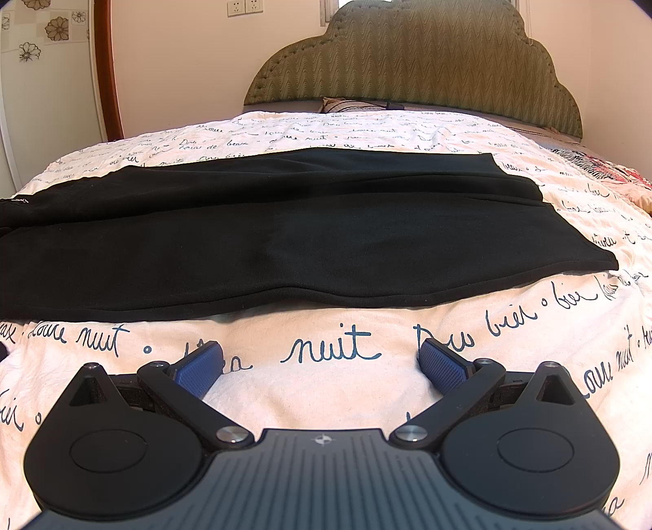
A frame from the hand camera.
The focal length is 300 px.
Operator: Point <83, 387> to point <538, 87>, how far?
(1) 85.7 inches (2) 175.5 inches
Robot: 1
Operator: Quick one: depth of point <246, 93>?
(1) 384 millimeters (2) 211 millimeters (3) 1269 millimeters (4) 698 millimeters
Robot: 3
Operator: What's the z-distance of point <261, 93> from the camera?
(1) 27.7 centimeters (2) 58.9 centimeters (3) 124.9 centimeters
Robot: 3
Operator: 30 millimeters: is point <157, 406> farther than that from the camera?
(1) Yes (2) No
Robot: 1
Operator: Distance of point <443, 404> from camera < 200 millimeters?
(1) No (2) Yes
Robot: 2
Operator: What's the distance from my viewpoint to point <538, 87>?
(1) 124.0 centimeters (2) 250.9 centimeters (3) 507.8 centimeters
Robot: 1
